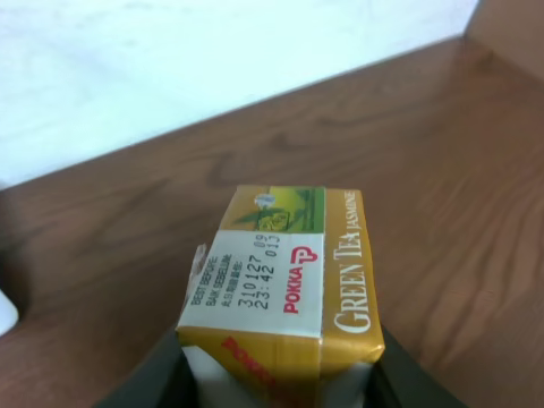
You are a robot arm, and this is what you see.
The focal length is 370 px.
The small yellow-and-white drink carton at (281, 271) is at a depth of 0.079m.
Going straight from the small yellow-and-white drink carton at (281, 271) to the spot at pixel (213, 65) covers 0.372m.
The camera sees the spot at pixel (410, 316) at a depth of 0.315m.
Seen from the camera, of the spot at pixel (213, 65) and the spot at pixel (16, 136) the further one is the spot at pixel (213, 65).
Seen from the camera, the spot at pixel (351, 112) lies at a depth of 0.496m.
